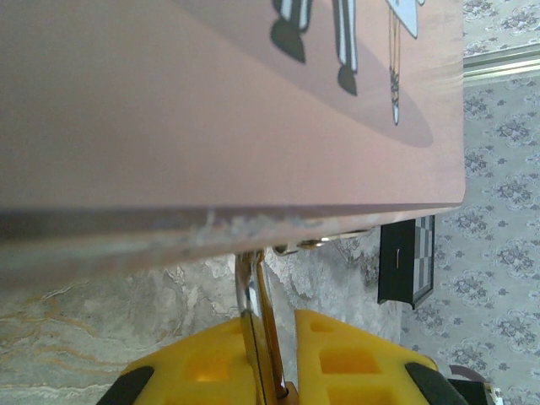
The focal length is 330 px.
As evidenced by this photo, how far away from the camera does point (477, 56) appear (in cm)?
62.8

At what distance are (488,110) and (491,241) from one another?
25.0cm

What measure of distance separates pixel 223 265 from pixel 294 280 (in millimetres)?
77

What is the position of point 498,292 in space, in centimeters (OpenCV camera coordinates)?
(37.6, 15.0, 55.0)

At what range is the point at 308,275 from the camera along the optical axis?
0.793 feet

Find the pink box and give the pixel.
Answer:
(228, 110)

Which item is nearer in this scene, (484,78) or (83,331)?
(83,331)

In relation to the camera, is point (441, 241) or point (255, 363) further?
point (441, 241)

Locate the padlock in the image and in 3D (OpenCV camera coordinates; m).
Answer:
(263, 354), at (-0.002, 0.030, 0.065)

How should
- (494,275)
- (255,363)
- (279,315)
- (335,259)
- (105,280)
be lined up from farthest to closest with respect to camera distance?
1. (494,275)
2. (335,259)
3. (105,280)
4. (279,315)
5. (255,363)

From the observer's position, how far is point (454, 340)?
1.851 ft

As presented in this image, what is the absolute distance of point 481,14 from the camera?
53.9 centimetres

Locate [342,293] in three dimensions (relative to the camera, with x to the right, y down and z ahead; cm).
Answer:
(6.3, 8.2, 30.3)

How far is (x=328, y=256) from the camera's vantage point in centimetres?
27.4

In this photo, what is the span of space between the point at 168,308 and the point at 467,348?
1.947 ft

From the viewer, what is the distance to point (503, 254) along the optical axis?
559 millimetres

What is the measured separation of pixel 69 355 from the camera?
101 mm

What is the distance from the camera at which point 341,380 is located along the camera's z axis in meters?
0.057

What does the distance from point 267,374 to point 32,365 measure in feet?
0.247
